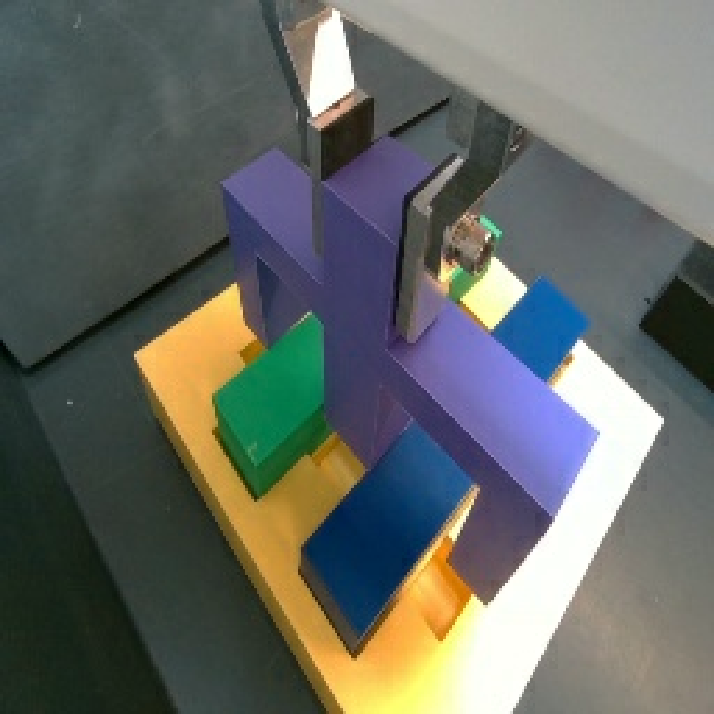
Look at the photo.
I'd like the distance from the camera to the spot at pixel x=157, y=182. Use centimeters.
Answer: 32.6 cm
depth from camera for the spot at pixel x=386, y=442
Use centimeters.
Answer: 19.6 cm
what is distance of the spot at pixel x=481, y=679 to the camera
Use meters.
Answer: 0.193 m
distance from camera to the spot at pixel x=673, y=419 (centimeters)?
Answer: 33.9 cm
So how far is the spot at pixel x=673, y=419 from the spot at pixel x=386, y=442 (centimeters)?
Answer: 27.8 cm
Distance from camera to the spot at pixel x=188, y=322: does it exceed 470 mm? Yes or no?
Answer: no
